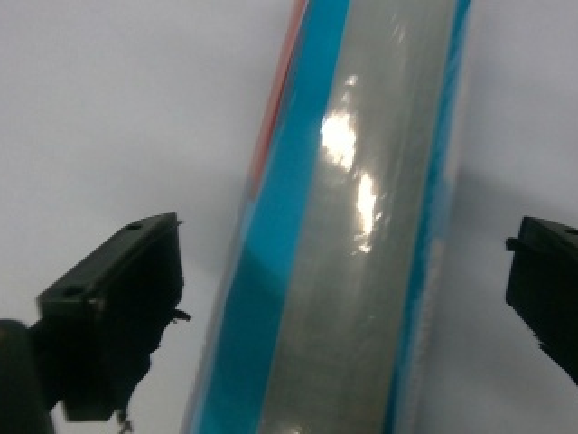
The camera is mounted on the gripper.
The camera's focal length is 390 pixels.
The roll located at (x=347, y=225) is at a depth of 9.0 centimetres.
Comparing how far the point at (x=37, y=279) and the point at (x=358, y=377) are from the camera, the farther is the point at (x=37, y=279).
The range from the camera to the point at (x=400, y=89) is 9.5 centimetres.
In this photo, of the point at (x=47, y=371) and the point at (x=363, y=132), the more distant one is the point at (x=363, y=132).
